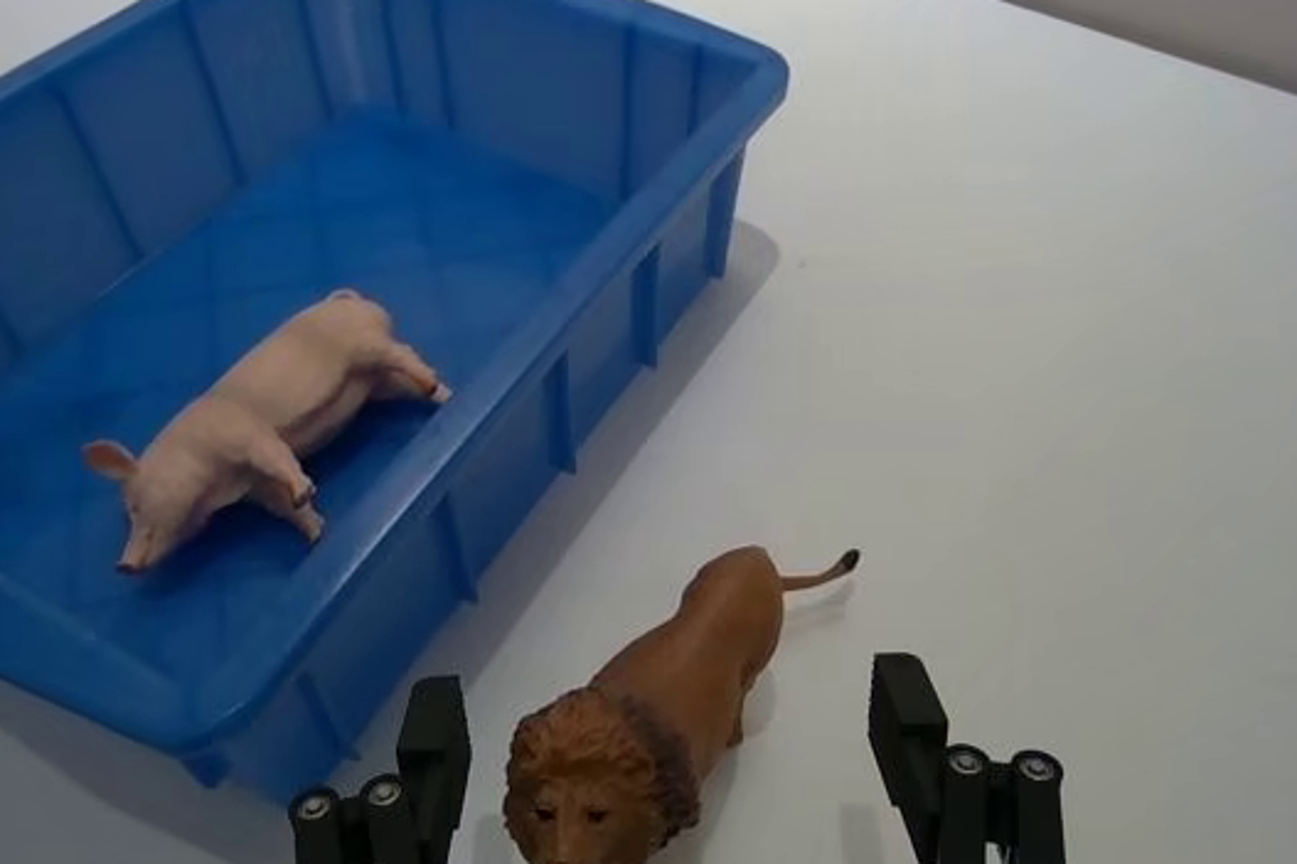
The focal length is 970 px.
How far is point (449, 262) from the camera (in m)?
0.320
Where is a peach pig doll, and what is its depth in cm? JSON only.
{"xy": [262, 427], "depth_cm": 24.0}
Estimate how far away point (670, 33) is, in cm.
28.6
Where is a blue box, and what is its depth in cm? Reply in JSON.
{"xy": [569, 50], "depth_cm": 30.6}
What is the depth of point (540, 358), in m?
0.208
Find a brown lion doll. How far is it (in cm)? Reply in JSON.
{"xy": [638, 715], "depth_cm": 16.2}
